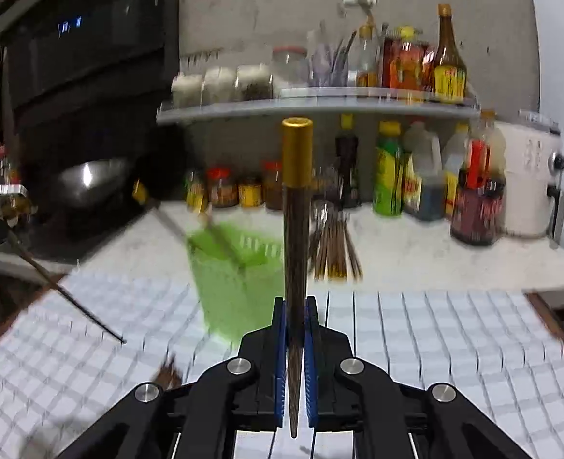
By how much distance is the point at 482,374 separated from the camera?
268 mm

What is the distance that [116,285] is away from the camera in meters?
0.499

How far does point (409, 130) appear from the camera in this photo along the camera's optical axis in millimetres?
668

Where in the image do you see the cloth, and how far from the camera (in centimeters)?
[435,339], 33.8 centimeters

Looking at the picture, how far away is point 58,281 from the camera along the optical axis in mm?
508

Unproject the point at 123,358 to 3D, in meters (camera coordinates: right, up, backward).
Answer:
(-0.215, -0.171, -0.333)

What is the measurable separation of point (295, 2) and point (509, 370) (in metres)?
0.900

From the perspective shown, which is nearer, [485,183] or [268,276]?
[268,276]

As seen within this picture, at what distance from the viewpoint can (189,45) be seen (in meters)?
0.714

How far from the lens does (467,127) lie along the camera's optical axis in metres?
0.612

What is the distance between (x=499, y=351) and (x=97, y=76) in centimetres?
119.8

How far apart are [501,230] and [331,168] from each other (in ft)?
1.551

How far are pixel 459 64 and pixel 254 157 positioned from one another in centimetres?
59.7

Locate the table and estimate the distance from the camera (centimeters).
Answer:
(458, 262), 51.2 centimeters

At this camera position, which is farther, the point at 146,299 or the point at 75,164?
the point at 75,164

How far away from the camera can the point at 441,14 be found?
49.4cm

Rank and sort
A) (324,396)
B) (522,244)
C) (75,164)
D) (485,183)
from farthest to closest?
1. (75,164)
2. (522,244)
3. (485,183)
4. (324,396)

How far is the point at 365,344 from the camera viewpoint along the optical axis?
35.1 cm

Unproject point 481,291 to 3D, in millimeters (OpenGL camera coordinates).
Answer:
(341, -106, -421)

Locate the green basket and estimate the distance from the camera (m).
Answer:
[236,286], 0.310 m
